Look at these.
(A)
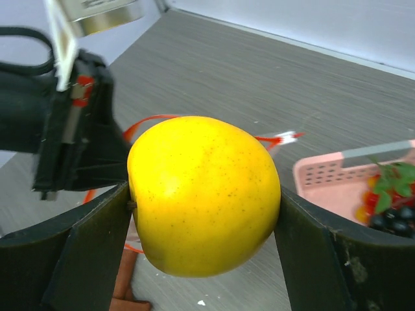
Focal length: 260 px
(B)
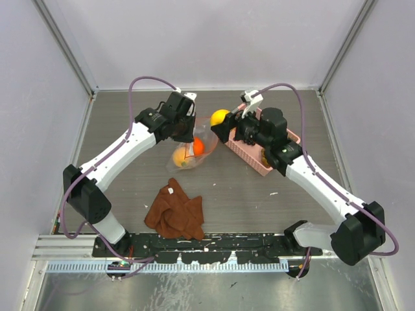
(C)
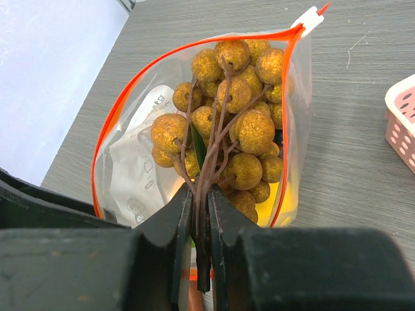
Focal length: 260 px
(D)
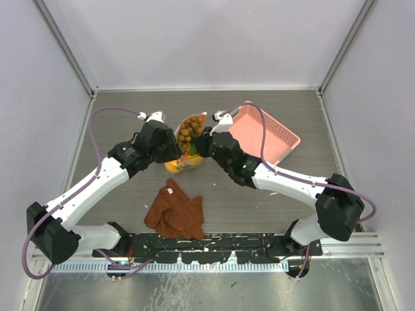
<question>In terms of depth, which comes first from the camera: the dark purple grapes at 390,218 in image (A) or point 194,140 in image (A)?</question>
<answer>Looks like point 194,140 in image (A).</answer>
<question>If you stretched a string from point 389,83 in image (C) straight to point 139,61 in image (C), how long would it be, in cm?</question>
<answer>It's about 46.9 cm.</answer>
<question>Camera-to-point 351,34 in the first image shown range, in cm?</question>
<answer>48.3 cm, roughly.</answer>
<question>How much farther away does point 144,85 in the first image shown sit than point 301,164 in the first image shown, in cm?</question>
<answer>29.1 cm.</answer>
